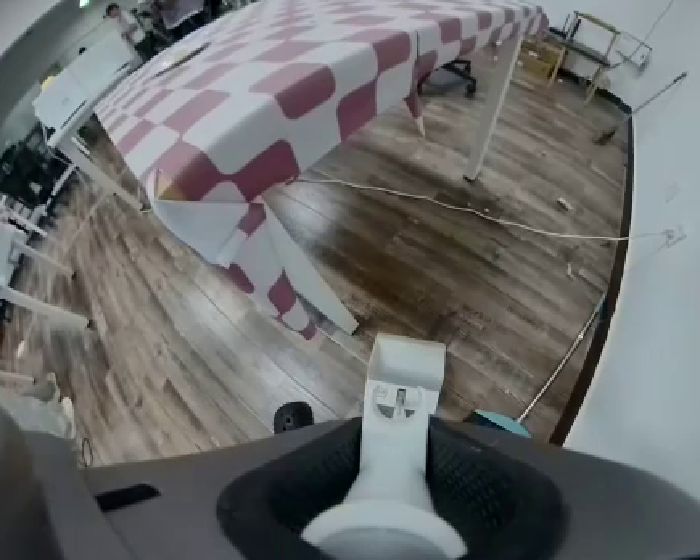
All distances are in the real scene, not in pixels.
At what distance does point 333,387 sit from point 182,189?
761 mm

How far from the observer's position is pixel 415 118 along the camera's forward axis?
0.35m

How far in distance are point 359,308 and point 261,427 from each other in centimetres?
56.6

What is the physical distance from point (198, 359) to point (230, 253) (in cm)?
95.6

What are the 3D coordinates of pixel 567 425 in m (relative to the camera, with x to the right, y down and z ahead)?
(0.692, 0.473, 0.515)

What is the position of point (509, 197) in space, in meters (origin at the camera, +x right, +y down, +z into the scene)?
(0.711, -0.400, 0.947)

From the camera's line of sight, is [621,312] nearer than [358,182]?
Yes

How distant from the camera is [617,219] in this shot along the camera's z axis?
78.8 cm

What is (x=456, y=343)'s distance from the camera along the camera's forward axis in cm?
76.2

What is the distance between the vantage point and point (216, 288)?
3.471 feet

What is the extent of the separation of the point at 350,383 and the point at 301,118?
76.4 cm

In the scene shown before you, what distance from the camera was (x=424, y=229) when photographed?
37.80 inches

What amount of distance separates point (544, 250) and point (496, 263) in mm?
245

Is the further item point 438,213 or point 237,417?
point 438,213

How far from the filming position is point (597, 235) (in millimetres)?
783

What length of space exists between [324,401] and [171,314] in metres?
0.85

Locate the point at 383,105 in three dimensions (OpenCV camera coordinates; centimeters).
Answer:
(3.5, -22.5, 28.0)

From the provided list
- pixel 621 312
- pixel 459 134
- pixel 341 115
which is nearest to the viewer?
pixel 341 115

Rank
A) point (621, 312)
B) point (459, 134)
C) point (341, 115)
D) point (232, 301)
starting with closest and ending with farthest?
point (341, 115)
point (621, 312)
point (232, 301)
point (459, 134)

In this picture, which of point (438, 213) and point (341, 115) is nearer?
point (341, 115)

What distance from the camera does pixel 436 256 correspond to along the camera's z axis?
2.957 feet

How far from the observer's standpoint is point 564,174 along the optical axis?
0.94m

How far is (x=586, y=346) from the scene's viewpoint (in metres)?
0.63
